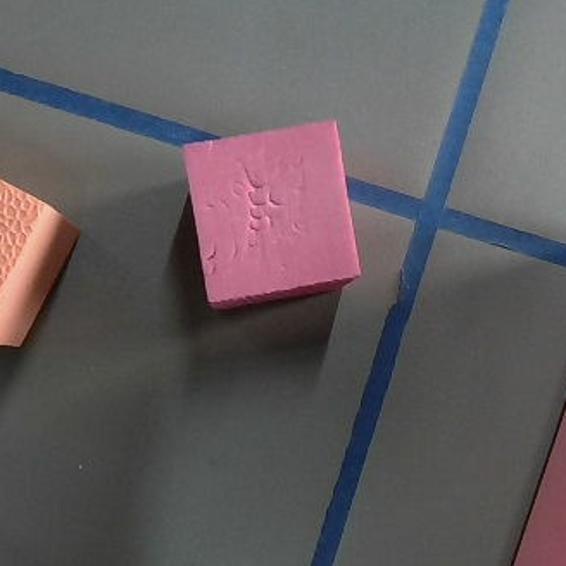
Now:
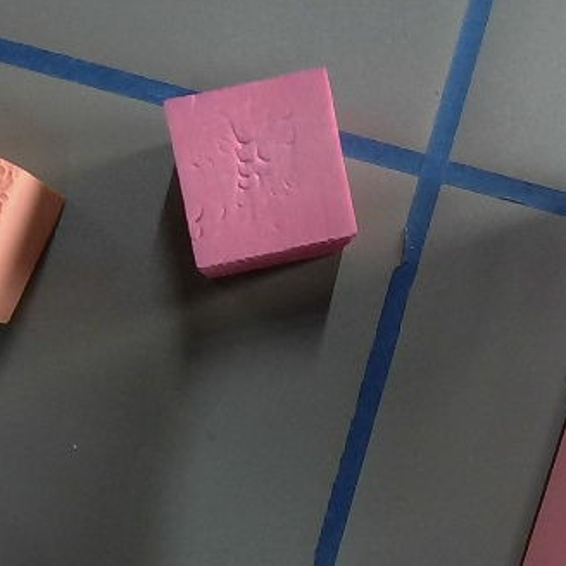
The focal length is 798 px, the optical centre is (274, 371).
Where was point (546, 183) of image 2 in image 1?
[535, 231]
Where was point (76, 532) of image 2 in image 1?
[79, 549]
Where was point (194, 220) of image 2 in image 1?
[207, 257]
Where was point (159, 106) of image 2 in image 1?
[174, 146]
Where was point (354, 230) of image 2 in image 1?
[357, 272]
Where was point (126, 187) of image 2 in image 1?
[139, 221]
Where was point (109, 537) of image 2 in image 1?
[110, 555]
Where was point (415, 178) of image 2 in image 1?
[412, 222]
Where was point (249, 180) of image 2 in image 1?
[260, 222]
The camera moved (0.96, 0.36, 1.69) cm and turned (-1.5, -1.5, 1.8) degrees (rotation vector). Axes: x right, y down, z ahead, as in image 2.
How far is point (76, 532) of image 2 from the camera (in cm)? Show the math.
Match in image 1: (79, 549)
Lens distortion: small
Corrected for the turn = (79, 549) rotated by (1.5, 1.5, -1.8) degrees = (107, 532)
Shift in x = 107 - 76 = 31 px
Pixels from centre = 107 - 274 = -167 px
Depth = (focal length · move right - pixels from centre · move ahead) / shift = (798 · 0.96 - (-167) · 1.69) / 31 = (766.08 - (-282.23)) / 31 = 1048.31 / 31 = 33.8 cm
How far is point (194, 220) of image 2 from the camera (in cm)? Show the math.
Match in image 1: (207, 257)
Lens distortion: small
Corrected for the turn = (207, 257) rotated by (1.5, 1.5, -1.8) degrees = (224, 238)
Shift in x = 224 - 194 = 30 px
Pixels from centre = 224 - 274 = -50 px
Depth = (focal length · move right - pixels from centre · move ahead) / shift = (798 · 0.96 - (-50) · 1.69) / 30 = (766.08 - (-84.5)) / 30 = 850.58 / 30 = 28.4 cm
